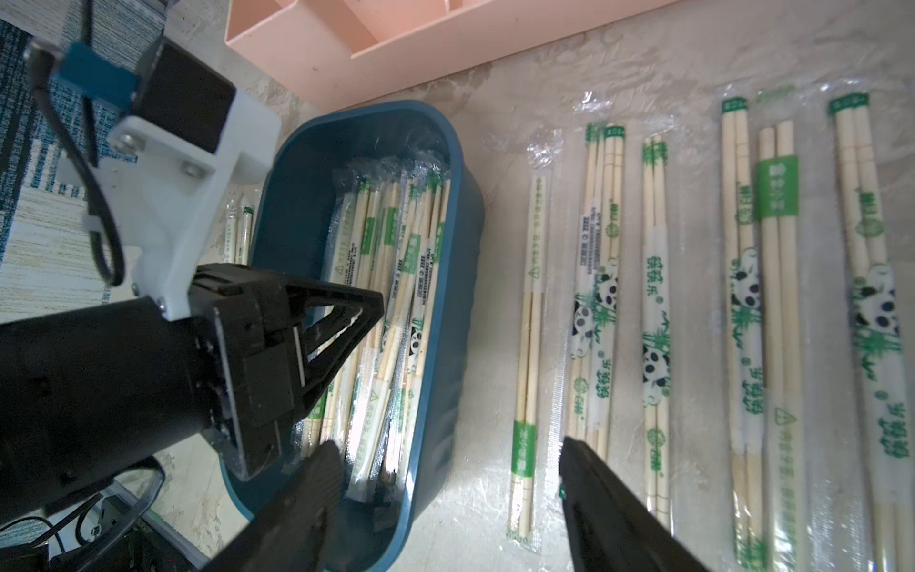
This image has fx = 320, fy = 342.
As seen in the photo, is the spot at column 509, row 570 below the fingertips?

Yes.

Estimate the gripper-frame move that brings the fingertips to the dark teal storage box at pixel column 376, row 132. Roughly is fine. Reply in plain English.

5 centimeters left, 8 centimeters up and 17 centimeters forward, relative to the hand.

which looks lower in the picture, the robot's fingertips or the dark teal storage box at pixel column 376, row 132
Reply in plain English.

The robot's fingertips are lower in the picture.

